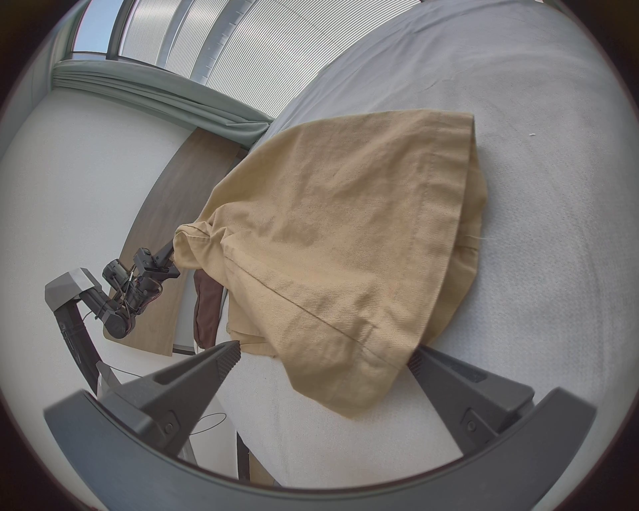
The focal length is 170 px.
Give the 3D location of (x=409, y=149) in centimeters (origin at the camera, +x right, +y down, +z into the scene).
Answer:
(5.1, -6.0, 8.1)

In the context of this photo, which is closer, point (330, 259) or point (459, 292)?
point (459, 292)

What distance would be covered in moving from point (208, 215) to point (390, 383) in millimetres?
297

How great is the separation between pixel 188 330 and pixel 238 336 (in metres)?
0.807

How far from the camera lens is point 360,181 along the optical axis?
0.330 feet

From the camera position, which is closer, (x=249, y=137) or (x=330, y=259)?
(x=330, y=259)

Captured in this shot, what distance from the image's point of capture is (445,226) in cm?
6.9

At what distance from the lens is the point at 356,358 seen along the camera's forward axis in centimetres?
7.4

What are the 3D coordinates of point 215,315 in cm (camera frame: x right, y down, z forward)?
(-27.0, 15.6, 39.3)

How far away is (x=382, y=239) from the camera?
0.300 feet

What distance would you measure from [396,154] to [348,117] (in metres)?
0.063

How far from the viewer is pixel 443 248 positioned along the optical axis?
2.70 inches

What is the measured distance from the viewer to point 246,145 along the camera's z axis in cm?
111.4

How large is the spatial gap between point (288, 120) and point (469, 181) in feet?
2.400

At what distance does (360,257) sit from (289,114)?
0.799m

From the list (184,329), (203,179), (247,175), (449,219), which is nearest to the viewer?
(449,219)

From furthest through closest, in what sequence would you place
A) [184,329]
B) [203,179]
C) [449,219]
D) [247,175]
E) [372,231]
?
1. [203,179]
2. [184,329]
3. [247,175]
4. [372,231]
5. [449,219]

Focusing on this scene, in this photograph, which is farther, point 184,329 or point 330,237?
point 184,329

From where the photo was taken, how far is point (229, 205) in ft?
0.657

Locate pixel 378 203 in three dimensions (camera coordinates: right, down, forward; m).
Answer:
(0.034, -0.030, 0.095)

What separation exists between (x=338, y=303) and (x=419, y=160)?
87mm

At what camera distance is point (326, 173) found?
12.2 centimetres

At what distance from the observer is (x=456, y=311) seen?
0.244 ft
